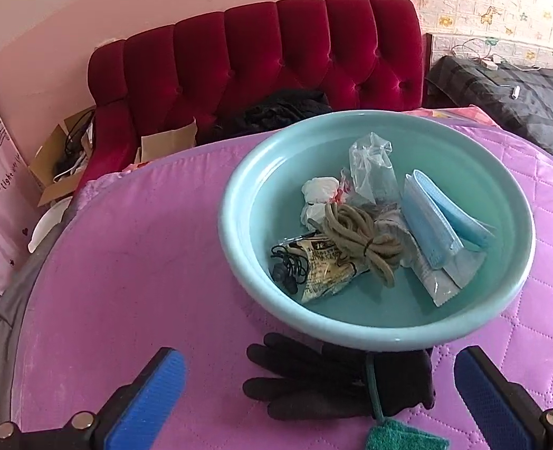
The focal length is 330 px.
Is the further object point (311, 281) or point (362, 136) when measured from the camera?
point (362, 136)

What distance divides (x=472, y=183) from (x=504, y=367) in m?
0.187

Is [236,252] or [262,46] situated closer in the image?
[236,252]

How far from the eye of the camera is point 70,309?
325mm

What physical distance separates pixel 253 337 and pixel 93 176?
870 millimetres

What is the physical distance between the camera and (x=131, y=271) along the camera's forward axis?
354 mm

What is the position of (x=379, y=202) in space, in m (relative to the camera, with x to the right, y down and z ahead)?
(0.100, -0.023, 0.305)

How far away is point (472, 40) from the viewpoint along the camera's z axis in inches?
44.04

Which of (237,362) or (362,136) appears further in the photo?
(362,136)

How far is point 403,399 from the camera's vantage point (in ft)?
0.627

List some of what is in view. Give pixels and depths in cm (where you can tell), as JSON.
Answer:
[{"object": "small black cord", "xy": [289, 264]}, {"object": "printed packet", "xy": [323, 269], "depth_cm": 27.7}, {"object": "black glove", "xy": [318, 383], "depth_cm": 22.3}, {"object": "light blue basin", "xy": [508, 272], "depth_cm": 19.1}, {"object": "clear plastic bag", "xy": [371, 166]}, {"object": "purple quilted cover", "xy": [123, 272], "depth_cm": 35.4}]

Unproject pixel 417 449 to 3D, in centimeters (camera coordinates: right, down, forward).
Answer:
(10.4, 17.2, 18.8)

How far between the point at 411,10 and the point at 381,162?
109.6 cm

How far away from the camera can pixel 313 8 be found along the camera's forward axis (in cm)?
96.5

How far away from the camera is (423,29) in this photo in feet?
3.703

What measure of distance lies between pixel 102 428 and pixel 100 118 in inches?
48.02

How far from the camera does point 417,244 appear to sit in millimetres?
275

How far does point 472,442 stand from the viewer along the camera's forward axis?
0.600 ft
